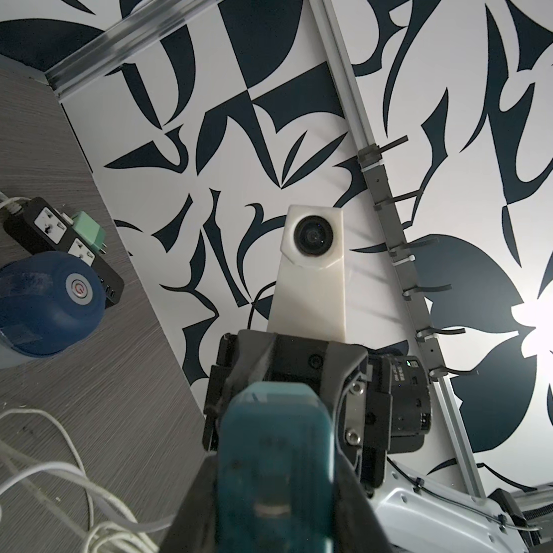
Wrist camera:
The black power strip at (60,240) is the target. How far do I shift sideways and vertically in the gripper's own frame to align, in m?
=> left: 0.261 and down: 0.053
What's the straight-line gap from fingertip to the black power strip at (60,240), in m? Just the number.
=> 0.429
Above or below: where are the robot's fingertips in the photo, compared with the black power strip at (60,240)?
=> below
